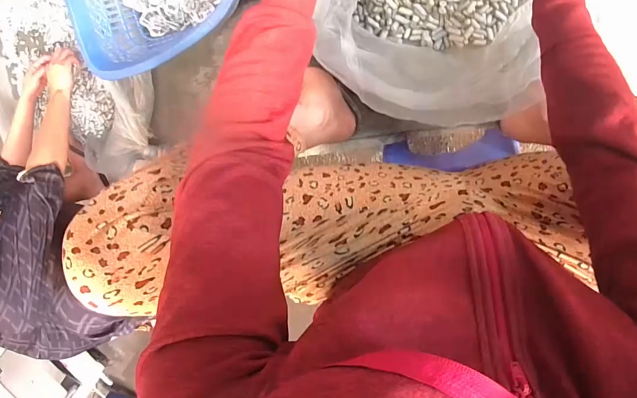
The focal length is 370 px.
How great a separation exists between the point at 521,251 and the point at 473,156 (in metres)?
0.301

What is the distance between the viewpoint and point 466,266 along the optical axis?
222 millimetres

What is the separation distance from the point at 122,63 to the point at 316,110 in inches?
13.42

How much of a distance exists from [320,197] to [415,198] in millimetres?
105

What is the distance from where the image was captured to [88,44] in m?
0.485

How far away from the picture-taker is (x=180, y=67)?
66.9 centimetres

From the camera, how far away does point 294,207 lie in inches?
15.12

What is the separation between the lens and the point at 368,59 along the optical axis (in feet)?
1.449

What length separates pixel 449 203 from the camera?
37.2 centimetres

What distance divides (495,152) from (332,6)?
0.306 metres

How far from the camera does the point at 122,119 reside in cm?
67.1

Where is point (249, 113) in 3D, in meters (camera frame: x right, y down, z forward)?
(-0.056, -0.068, 0.285)

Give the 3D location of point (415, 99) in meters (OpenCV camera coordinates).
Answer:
(0.124, -0.127, 0.447)

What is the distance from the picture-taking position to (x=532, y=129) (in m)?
0.399

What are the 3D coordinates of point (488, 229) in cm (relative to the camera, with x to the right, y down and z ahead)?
(11.6, 2.3, 23.3)

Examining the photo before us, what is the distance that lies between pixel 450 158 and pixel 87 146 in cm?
88.8

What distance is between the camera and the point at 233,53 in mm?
300
